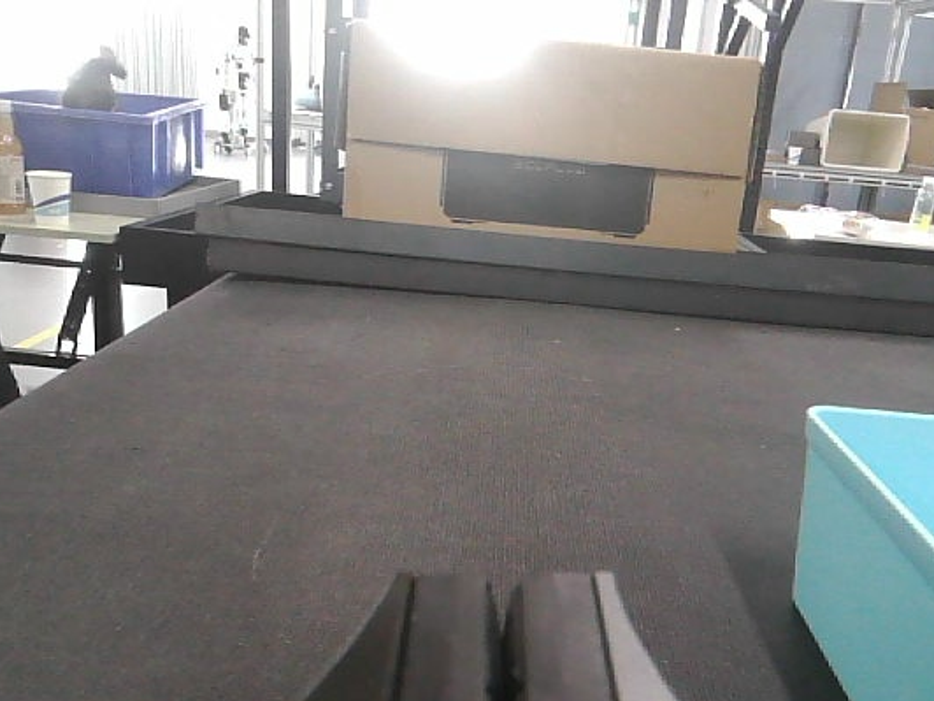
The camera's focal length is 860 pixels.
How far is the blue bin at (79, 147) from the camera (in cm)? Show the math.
Real span: about 13.1 cm
Opposite edges: (78, 190), (81, 109)
Apparent span = sqrt((81 - 78)^2 + (190 - 109)^2) = 81 px
Distance = focal length * real span / apparent span = 860 * 13.1 / 81 = 139.1 cm
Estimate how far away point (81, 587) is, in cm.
40.2
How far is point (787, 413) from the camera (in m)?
0.709
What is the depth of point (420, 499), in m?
0.511
